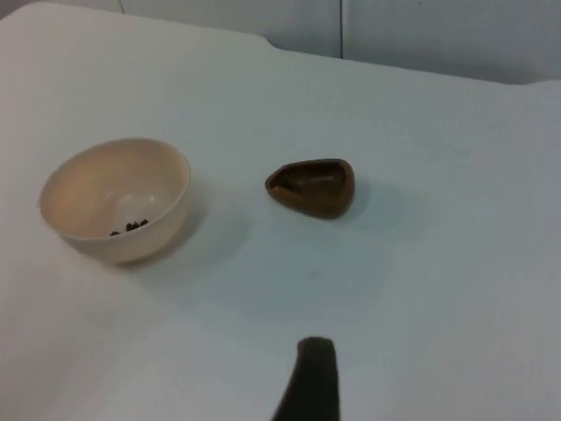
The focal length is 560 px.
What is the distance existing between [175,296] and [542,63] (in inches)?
21.13

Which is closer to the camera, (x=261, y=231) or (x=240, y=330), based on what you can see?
(x=240, y=330)

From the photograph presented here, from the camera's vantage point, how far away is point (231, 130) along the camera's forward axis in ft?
2.317

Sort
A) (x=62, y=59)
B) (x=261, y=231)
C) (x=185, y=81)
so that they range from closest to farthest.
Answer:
1. (x=261, y=231)
2. (x=185, y=81)
3. (x=62, y=59)

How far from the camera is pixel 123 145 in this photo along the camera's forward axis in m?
0.592

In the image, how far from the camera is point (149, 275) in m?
0.548

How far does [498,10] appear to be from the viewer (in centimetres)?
69.2

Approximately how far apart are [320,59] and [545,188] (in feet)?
1.208

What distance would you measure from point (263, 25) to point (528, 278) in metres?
0.550

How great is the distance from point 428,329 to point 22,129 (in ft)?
1.909

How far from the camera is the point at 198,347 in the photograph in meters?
0.482

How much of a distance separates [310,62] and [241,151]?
0.700ft

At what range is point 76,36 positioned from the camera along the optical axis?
3.051ft

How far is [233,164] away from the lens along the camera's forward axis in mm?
658

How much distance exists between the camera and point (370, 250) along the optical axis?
544 millimetres

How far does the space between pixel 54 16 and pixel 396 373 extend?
868 millimetres

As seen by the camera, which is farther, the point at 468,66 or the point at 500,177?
the point at 468,66

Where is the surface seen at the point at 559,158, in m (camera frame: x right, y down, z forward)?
(0.301, -0.056, 0.612)

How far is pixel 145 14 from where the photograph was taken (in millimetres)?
948

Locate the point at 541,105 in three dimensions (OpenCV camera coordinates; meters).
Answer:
(0.313, -0.126, 0.682)

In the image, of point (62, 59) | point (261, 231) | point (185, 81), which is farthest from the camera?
point (62, 59)

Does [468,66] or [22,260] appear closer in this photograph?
[22,260]

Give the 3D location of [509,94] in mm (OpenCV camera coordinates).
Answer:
(284, -144, 705)
